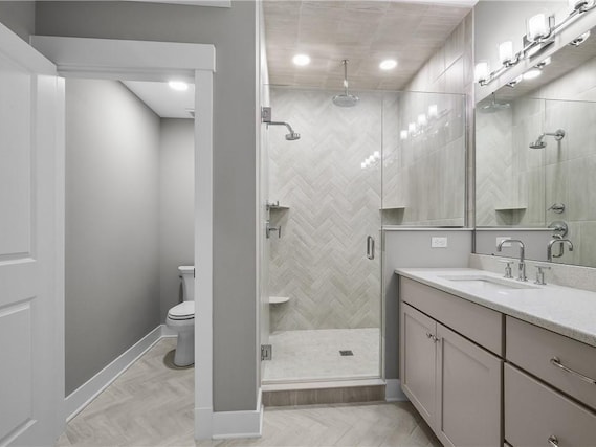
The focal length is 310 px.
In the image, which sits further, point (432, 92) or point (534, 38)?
point (432, 92)

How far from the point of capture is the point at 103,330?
237 centimetres

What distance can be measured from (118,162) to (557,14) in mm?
3120

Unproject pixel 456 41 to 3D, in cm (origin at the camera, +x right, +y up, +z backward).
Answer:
(126, 145, -240)

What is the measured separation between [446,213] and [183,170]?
2719 mm

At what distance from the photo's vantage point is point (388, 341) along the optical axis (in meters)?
2.16

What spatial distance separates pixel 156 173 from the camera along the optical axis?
11.1ft

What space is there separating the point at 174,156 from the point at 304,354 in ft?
8.18

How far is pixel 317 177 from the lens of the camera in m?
3.18

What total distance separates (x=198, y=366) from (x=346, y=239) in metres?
1.88

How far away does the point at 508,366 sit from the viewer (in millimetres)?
1085

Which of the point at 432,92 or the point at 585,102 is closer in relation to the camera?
the point at 585,102

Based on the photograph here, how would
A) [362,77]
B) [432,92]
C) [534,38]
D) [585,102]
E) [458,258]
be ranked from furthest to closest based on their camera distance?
1. [362,77]
2. [432,92]
3. [458,258]
4. [534,38]
5. [585,102]

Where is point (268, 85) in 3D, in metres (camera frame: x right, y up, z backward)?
(-0.23, 1.12, -2.50)

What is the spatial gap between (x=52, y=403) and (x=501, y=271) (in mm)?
2684

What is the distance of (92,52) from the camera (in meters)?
1.74

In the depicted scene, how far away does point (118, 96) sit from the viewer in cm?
267

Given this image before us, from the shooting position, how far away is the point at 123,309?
105 inches

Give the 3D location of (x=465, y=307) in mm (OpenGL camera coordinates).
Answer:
(751, -374, -1348)

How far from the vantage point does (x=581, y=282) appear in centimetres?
138

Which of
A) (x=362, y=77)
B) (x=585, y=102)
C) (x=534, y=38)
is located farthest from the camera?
(x=362, y=77)

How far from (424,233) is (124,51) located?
7.12 ft

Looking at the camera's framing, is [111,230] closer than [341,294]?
Yes
